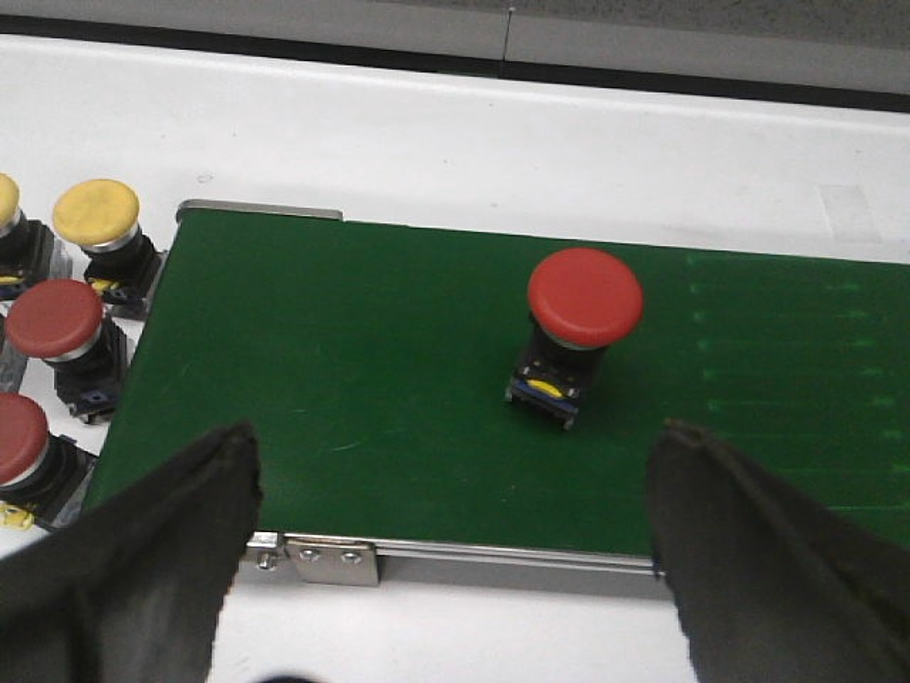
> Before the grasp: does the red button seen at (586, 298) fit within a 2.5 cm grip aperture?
nope
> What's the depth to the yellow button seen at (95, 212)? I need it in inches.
about 12.7 in
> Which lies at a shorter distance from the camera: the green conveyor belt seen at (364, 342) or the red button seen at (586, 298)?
the red button
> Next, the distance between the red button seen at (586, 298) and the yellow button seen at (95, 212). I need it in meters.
about 0.231 m
